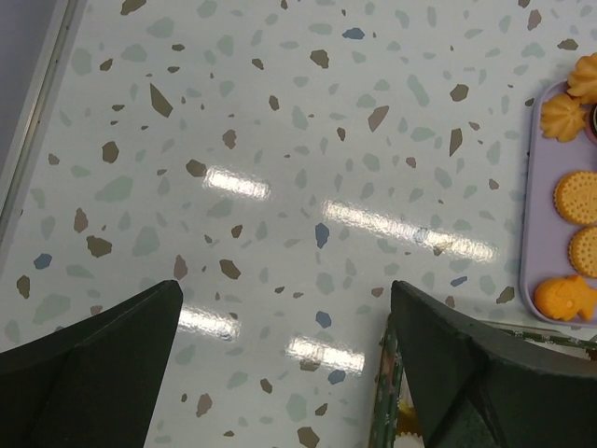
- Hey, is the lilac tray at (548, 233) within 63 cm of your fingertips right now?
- Yes
